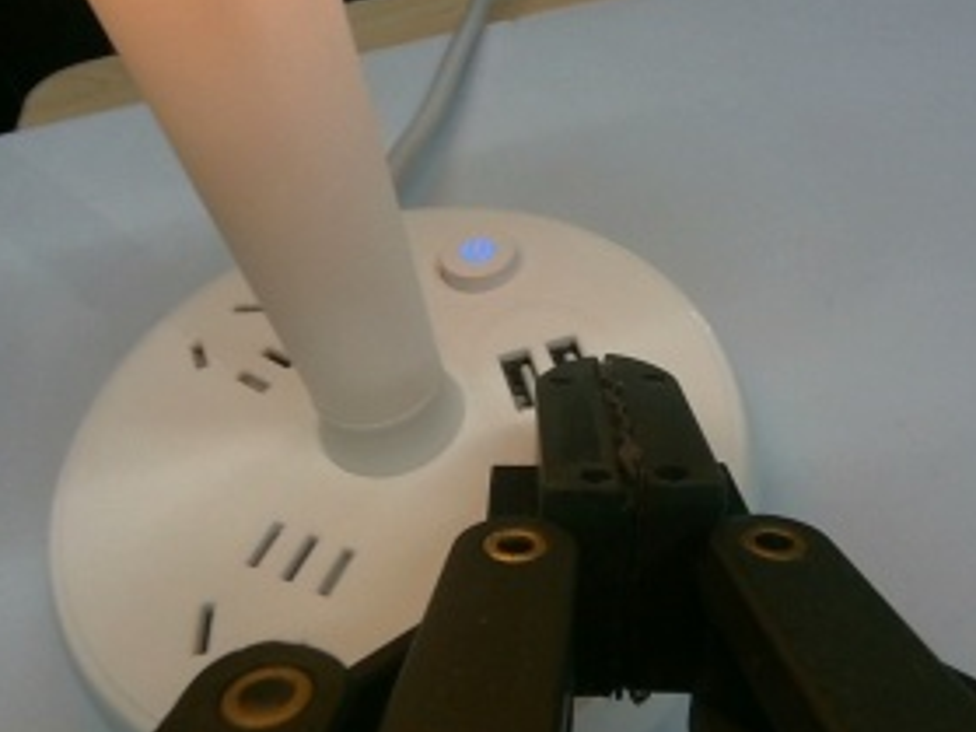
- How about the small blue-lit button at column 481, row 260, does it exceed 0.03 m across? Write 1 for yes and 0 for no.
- 0
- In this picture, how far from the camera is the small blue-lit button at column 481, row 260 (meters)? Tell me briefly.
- It's about 0.148 m away.
